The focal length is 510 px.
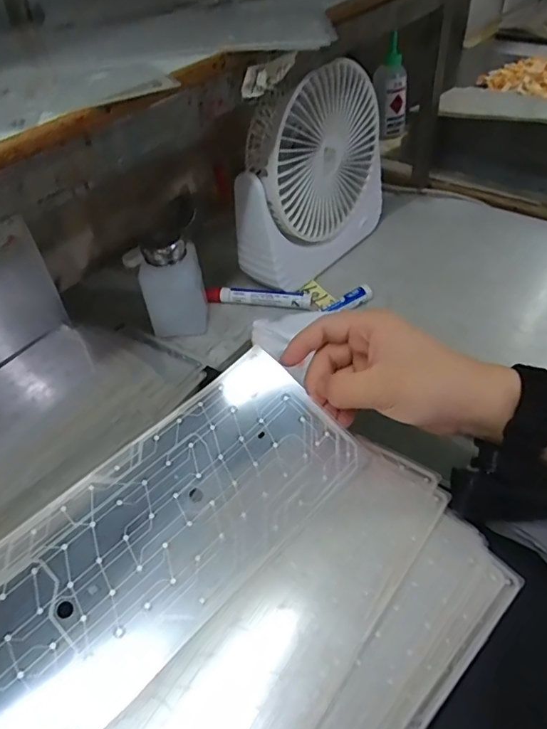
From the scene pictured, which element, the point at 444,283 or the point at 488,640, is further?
the point at 444,283

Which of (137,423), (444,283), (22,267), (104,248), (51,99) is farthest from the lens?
(104,248)

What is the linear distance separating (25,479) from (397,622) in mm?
282

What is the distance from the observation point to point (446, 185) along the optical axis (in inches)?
28.16

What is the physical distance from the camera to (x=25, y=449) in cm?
40.3

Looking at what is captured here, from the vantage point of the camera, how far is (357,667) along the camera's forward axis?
0.888 ft

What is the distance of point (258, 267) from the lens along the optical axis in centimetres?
53.6

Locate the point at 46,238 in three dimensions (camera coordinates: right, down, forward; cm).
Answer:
(-26.5, -14.7, 59.0)

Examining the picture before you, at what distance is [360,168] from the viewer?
0.55 m

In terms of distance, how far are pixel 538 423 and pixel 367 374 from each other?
0.360 feet

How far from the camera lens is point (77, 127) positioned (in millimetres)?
269

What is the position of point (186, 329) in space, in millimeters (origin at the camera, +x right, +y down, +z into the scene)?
(-88, -35, 511)

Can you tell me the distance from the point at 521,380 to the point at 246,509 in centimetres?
19.3

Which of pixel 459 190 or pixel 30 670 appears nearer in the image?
pixel 30 670

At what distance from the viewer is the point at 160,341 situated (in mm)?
499

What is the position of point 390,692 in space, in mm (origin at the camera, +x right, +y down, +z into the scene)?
(62, 173, 265)

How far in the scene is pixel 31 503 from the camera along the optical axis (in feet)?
1.21

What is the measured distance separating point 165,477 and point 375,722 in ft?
0.58

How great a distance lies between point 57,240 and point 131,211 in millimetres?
115

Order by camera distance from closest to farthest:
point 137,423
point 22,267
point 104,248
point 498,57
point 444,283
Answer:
point 137,423 → point 22,267 → point 444,283 → point 104,248 → point 498,57

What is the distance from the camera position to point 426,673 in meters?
0.27

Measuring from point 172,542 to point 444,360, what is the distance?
20.8 centimetres

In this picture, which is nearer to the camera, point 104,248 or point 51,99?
point 51,99
